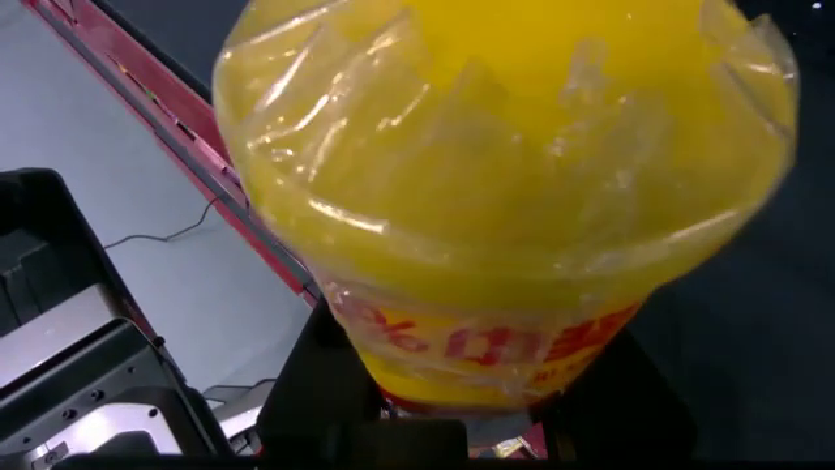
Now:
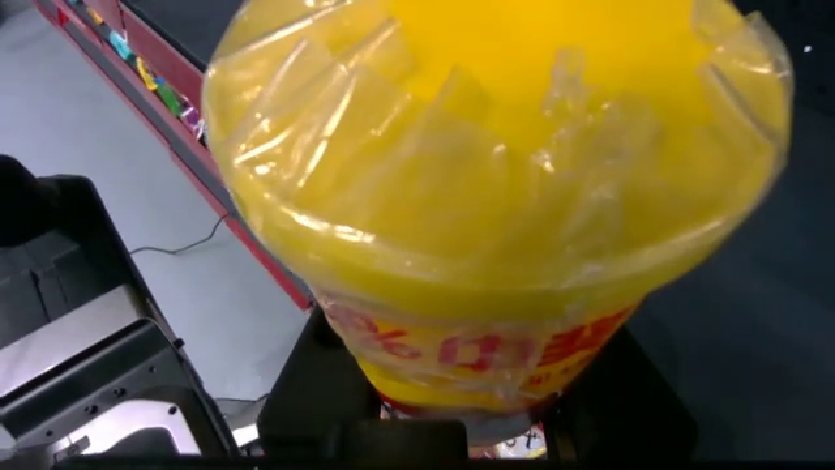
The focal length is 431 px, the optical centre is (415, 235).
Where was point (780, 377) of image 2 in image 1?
[781, 378]
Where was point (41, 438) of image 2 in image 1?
[18, 445]
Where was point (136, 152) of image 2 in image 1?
[119, 137]
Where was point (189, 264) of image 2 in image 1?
[180, 251]
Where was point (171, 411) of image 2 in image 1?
[152, 414]
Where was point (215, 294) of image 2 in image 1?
[208, 281]
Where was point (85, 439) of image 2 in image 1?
[63, 445]
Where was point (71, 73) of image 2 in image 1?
[45, 56]
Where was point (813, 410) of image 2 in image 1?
[816, 413]
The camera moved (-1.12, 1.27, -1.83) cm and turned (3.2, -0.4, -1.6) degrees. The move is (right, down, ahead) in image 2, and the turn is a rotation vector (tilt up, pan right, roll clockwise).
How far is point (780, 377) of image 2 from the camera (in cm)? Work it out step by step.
Match in image 1: (781, 378)
Lens distortion: small
With the camera's turn undone = (781, 378) rotated by (-3.2, 0.4, 1.6) degrees = (789, 417)
Parallax in y = 417 − 377 = 40 px
Pixels from centre = 417 − 235 = 182 px
Depth = (focal length × move down − pixels from centre × move ahead) ÷ parallax = (431 × 1.27 − 182 × (-1.83)) ÷ 40 = (547.37 − (-333.06)) ÷ 40 = 880.43 ÷ 40 = 22.0 cm
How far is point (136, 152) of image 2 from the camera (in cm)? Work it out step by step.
Match in image 1: (119, 137)
Lens distortion: small
With the camera's turn undone = (119, 137) rotated by (-3.2, 0.4, 1.6) degrees = (129, 154)
Parallax in x = 129 − 136 = -7 px, too small to triangulate
Estimated depth ≈ 146.6 cm
